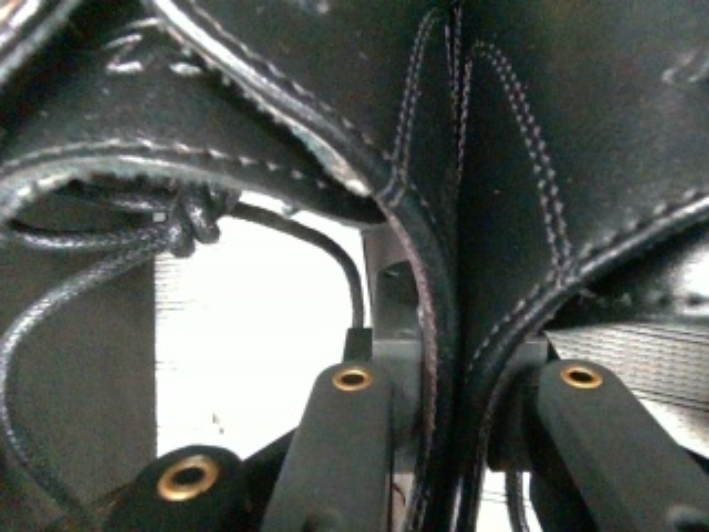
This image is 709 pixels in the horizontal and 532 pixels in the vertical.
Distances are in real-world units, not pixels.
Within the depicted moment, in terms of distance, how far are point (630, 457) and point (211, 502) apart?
49 millimetres

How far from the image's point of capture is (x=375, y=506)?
0.051 m

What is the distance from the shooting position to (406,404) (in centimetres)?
7.9

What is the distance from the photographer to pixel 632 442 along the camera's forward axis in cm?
5.7

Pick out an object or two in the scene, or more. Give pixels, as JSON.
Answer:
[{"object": "loose lace", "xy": [32, 322]}]

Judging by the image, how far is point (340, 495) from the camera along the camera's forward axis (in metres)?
0.052

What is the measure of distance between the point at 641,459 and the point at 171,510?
53 mm

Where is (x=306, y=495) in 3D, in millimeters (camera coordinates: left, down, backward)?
(5, 25, -53)

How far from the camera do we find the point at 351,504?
51 millimetres

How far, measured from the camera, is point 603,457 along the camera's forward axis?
0.179 feet

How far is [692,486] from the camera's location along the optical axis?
49 millimetres

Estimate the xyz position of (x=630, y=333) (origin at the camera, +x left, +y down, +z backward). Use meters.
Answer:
(-0.097, 0.024, -0.160)

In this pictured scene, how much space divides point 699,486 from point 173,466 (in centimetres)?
6.0

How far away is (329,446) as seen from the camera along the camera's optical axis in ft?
0.197
